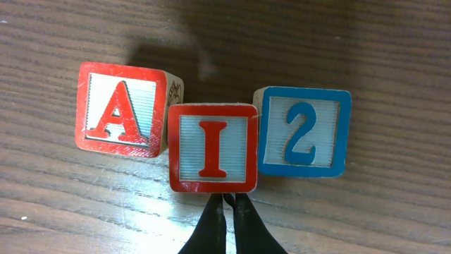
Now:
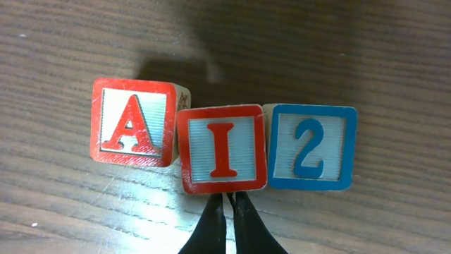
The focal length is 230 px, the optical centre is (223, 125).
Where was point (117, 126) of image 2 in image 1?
[103, 113]
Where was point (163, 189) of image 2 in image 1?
[155, 180]
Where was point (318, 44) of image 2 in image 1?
[312, 27]
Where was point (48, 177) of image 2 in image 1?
[36, 169]
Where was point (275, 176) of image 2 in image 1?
[265, 161]
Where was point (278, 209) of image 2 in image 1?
[273, 198]
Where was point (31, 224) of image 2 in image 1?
[20, 218]
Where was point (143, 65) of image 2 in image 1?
[131, 52]
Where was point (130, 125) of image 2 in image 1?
[117, 112]
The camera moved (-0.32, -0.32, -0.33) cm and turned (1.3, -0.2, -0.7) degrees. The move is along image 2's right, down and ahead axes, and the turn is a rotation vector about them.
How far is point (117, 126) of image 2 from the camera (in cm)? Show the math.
In image 1: (103, 113)
Lens distortion: small
Without the rotation = (103, 113) rotated by (-1.3, 0.2, 0.7) degrees = (104, 117)
Shift in x = 104 − 117 = -13 px
Pixels from centre = 104 − 223 = -119 px
Depth = (focal length × move right − pixels from centre × move ahead) ÷ shift = (230 × (-0.32) − (-119) × (-0.33)) ÷ (-13) = (-73.6 − 39.27) ÷ (-13) = -112.87 ÷ (-13) = 8.7 cm
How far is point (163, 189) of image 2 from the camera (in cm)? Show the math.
In image 1: (155, 180)
Lens distortion: small
Without the rotation = (155, 180) rotated by (-1.3, 0.2, 0.7) degrees = (155, 185)
Shift in x = 155 − 163 = -8 px, too small to triangulate
Depth ≈ 11.3 cm
